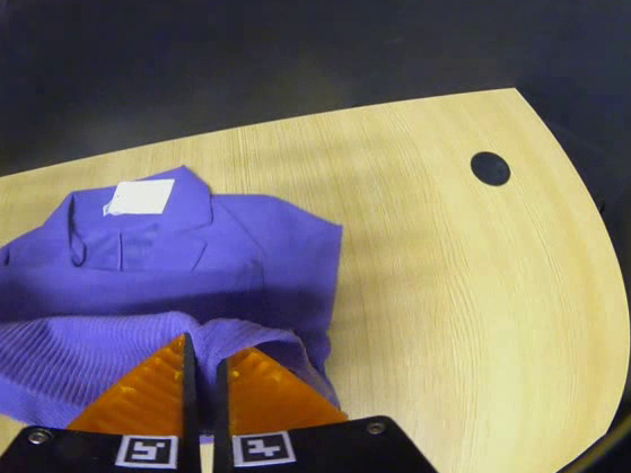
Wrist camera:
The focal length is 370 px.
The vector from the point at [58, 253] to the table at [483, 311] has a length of 0.484 m.
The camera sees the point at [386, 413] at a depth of 0.294 m.
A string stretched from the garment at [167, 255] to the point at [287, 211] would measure 0.142 m.
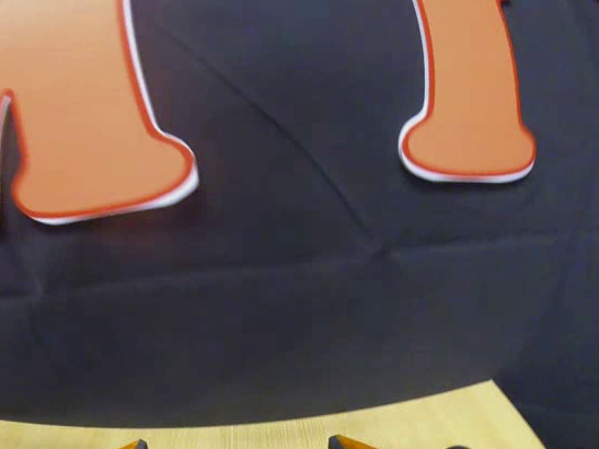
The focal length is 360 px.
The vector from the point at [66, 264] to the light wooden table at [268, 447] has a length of 0.368 m.
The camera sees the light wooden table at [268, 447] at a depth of 0.378 m.
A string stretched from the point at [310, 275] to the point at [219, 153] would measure 0.138 m.
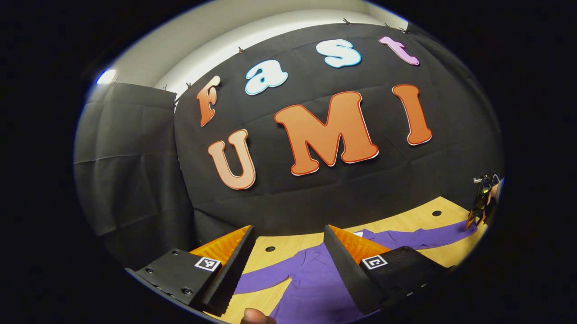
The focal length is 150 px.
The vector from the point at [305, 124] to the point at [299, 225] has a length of 0.602 m.
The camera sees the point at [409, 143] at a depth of 0.465 m.
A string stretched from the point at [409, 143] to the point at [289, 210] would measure 0.703 m.
